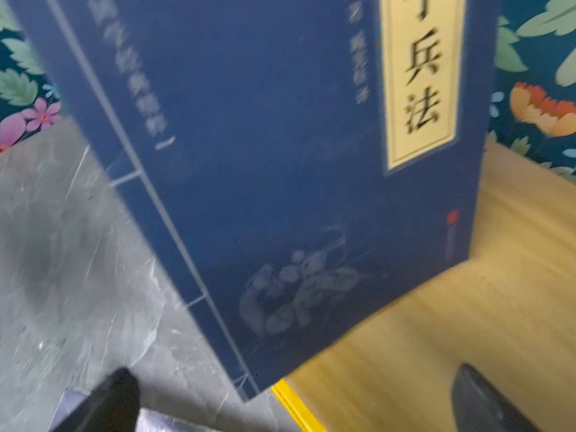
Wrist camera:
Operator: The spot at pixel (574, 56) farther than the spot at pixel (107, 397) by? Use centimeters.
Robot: My estimate is 18.6cm.
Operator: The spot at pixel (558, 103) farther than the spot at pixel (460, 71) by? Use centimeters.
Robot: My estimate is 17.7cm.
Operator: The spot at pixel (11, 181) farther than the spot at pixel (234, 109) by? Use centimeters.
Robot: My estimate is 41.4cm.
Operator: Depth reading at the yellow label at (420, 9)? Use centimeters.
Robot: Depth: 10.3cm.
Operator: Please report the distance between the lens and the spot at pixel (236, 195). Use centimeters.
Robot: Around 11.3cm.
